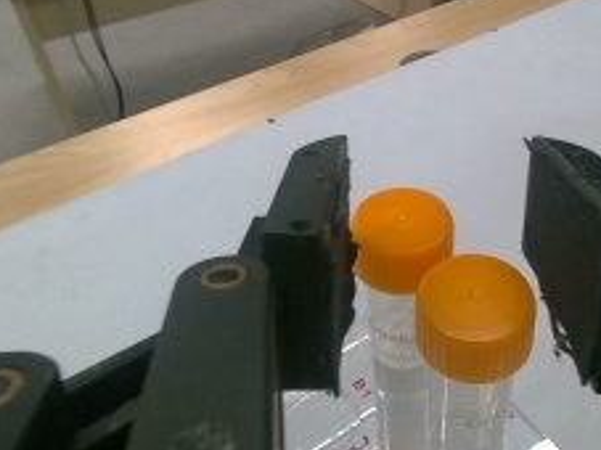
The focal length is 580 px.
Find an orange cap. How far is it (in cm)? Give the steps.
Location: (477, 305)
Endpoints: (476, 255), (476, 382)
Apparent size = 382 − 255 = 127 px
Actual size ≈ 2.2 cm
Distance from the camera = focal length × actual size / apparent size = 580 × 2.2 / 127 = 10.0 cm
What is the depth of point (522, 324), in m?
0.09
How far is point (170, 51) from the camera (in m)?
2.04
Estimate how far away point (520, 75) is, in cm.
40.0
